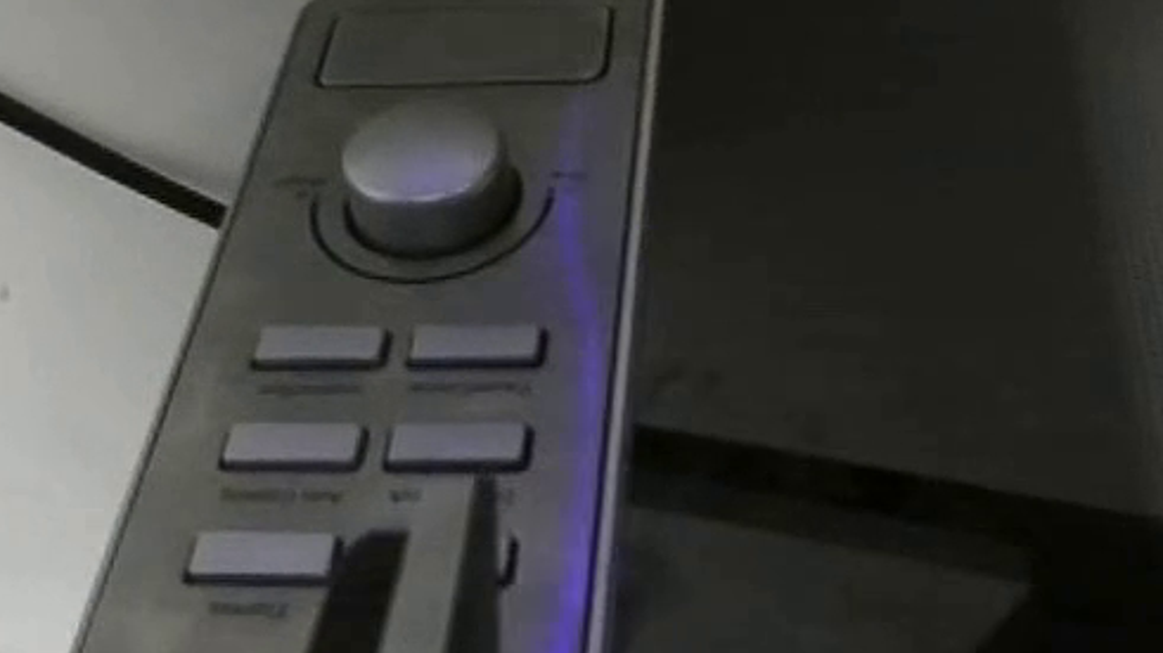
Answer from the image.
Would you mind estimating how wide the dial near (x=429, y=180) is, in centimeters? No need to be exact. 3 cm
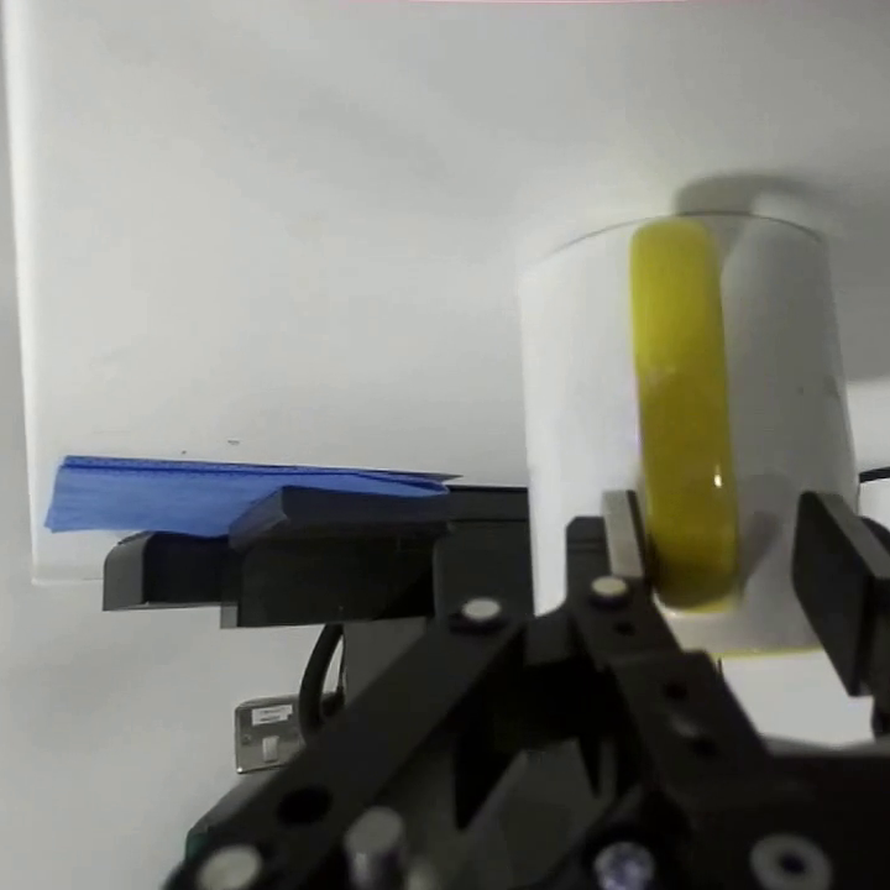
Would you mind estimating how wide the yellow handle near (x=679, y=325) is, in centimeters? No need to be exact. 2 cm
